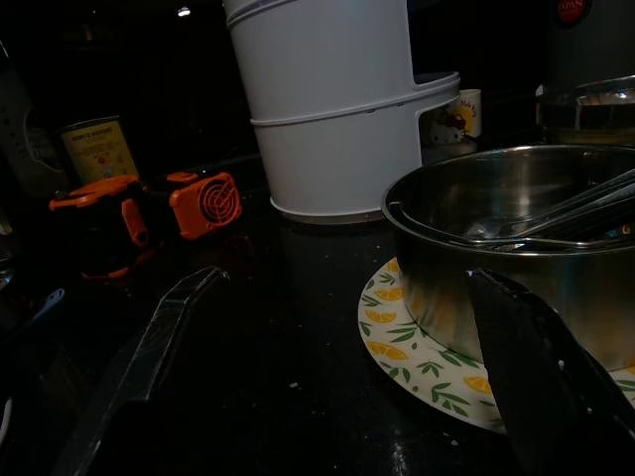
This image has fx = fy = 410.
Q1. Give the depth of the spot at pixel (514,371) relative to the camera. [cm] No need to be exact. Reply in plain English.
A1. The spot at pixel (514,371) is at a depth of 8 centimeters.

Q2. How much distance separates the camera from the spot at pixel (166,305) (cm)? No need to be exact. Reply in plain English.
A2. In this image, the depth of the spot at pixel (166,305) is roughly 8 centimeters.

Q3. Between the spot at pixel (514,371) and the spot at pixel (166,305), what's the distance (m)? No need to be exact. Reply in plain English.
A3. Taking depth into account, the spot at pixel (514,371) and the spot at pixel (166,305) are 0.07 meters apart.

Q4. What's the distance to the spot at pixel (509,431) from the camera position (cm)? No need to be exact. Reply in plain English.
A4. The estimated depth of the spot at pixel (509,431) from the camera is 8 centimeters.

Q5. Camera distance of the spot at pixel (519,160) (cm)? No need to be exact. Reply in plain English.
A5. Along the camera's viewing axis, the spot at pixel (519,160) is 26 centimeters out.

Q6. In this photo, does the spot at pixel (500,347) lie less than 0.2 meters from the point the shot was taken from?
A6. Yes.

